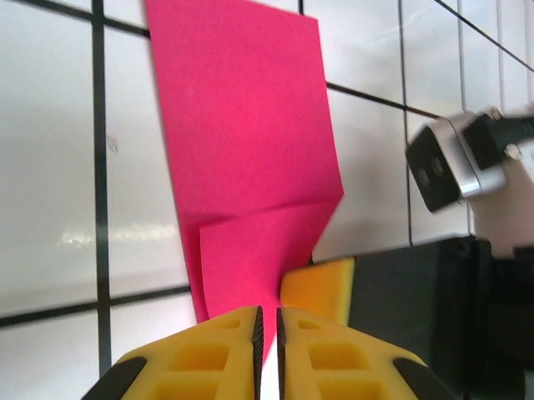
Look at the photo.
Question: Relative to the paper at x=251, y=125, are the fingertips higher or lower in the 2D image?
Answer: lower

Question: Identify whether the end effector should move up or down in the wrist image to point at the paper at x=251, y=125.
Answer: up

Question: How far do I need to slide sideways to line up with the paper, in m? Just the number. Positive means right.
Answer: -0.008

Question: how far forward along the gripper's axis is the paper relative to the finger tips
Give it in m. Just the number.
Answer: 0.085

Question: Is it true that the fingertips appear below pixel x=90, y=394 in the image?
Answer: no

